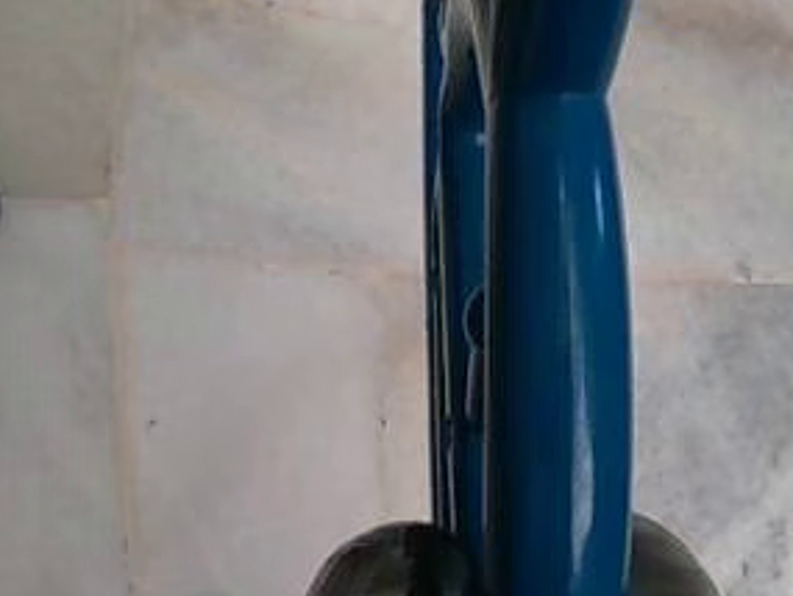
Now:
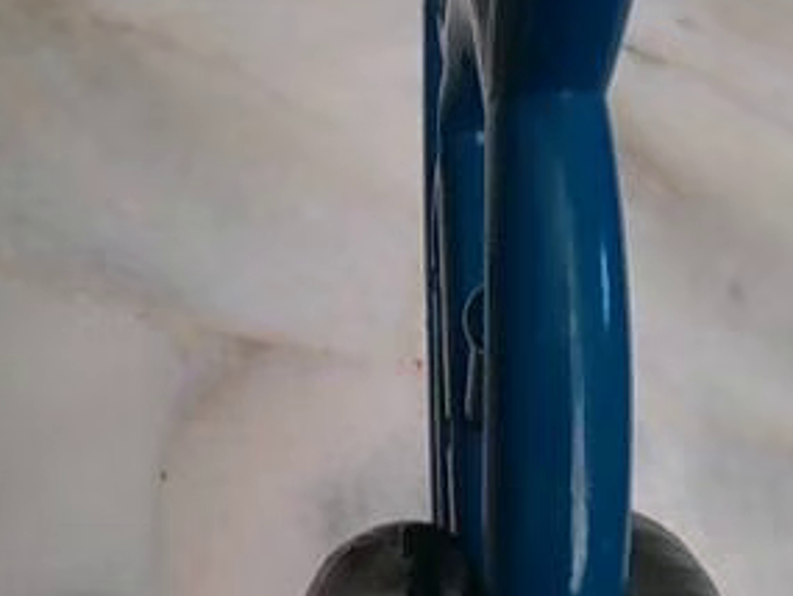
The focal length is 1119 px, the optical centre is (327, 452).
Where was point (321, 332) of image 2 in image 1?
hidden
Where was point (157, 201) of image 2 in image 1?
[327, 161]
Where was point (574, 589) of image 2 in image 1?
on the gripper
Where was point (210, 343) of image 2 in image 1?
[403, 286]
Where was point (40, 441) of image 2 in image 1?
[257, 409]
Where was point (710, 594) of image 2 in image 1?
on the gripper
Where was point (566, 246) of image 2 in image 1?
on the gripper
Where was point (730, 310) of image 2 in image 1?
out of view
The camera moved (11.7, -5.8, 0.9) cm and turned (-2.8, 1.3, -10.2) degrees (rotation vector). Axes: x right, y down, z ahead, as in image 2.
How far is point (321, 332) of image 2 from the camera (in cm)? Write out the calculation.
Match in image 1: hidden, so can't triangulate
Estimated depth ≈ 64.4 cm
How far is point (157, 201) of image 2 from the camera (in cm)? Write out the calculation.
Match in image 1: (327, 161)
Lens distortion: small
Corrected for the turn = (327, 161) rotated by (2.8, -1.3, 10.2) degrees = (359, 105)
Parallax in x = 359 − 157 = 202 px
Pixels from centre = 359 − 327 = 32 px
Depth = (focal length × move right − pixels from centre × move ahead) ÷ parallax = (1119 × 11.7 − 32 × 0.9) ÷ 202 = (13092.3 − 28.8) ÷ 202 = 13063.5 ÷ 202 = 64.7 cm
